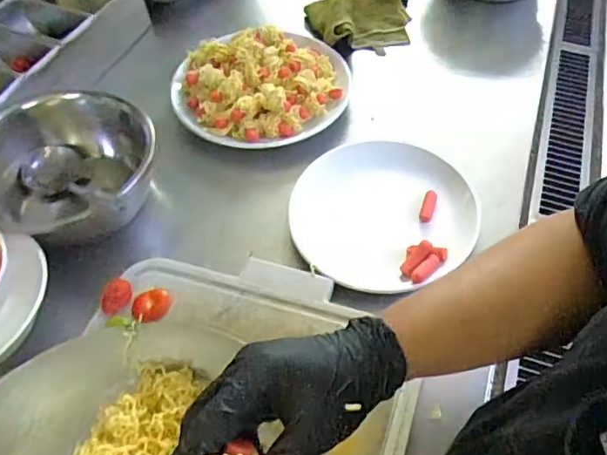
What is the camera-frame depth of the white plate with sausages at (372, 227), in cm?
65.9
